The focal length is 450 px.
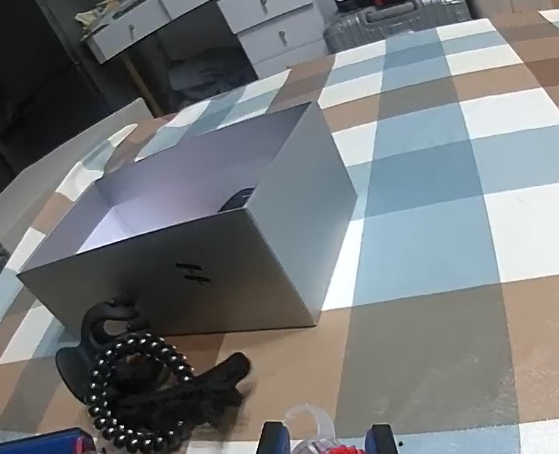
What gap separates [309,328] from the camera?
0.619ft

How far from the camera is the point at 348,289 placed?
198mm

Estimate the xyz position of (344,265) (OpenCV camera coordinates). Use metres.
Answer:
(0.031, 0.018, 0.212)

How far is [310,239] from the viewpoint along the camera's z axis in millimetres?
195

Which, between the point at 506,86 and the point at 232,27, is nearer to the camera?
the point at 506,86

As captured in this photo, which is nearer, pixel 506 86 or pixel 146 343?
pixel 146 343

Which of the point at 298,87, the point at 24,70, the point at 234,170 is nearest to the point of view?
the point at 234,170

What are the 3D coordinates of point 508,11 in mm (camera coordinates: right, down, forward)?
(748, -793, 1307)

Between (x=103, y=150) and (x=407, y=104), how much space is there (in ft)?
1.440

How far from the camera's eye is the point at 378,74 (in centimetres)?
41.9

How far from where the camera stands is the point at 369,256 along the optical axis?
209mm

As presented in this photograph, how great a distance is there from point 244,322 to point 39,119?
2300mm

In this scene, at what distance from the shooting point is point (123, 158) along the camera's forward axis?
58.7 centimetres

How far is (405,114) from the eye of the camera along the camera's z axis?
0.321 meters

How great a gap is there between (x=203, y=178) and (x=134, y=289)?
9.1 centimetres

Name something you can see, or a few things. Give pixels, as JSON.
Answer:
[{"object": "black bead bracelet", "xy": [141, 391]}]

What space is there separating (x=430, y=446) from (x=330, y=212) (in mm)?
124

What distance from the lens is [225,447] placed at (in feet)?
0.518
